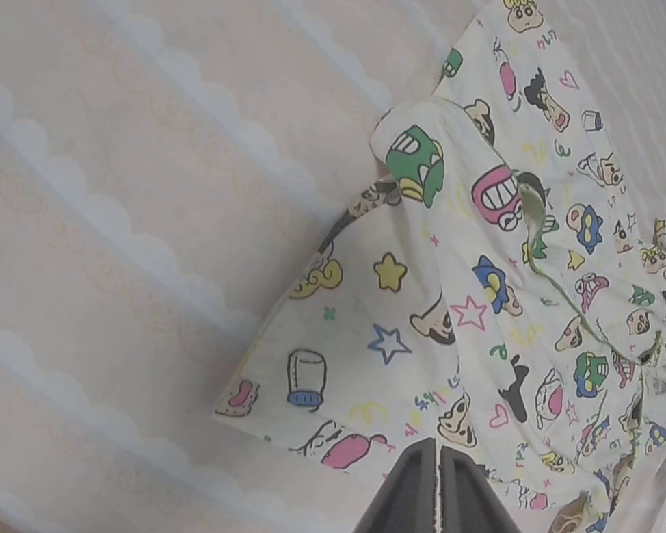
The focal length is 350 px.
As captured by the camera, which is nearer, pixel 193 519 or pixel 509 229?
pixel 193 519

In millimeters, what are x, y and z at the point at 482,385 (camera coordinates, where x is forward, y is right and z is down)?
(229, 103, 86)

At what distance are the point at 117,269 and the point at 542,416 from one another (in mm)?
321

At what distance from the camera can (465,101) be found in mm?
228

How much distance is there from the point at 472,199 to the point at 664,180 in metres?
0.467

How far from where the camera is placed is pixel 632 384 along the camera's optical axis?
295 mm

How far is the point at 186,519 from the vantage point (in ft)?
0.548

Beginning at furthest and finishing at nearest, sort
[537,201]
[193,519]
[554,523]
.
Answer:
[554,523], [537,201], [193,519]

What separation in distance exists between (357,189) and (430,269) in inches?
2.47

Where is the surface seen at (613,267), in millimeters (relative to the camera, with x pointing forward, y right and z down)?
(294, 289, 1)

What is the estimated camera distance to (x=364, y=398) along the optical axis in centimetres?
19.8

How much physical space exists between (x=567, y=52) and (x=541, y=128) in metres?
0.115

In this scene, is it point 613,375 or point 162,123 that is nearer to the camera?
point 162,123

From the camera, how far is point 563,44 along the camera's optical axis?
0.949 feet

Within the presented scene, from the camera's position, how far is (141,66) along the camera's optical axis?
0.543ft

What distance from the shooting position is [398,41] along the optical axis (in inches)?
8.50

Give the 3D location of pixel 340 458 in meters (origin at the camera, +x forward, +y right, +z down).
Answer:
(0.191, 0.000, 0.109)

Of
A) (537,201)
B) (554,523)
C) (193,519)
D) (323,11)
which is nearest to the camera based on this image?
(193,519)

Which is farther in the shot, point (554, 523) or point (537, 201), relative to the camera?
point (554, 523)

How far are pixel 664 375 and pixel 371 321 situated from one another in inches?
18.20

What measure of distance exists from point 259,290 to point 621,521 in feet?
1.984

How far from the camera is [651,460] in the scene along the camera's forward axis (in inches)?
14.34

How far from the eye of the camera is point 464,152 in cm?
19.8
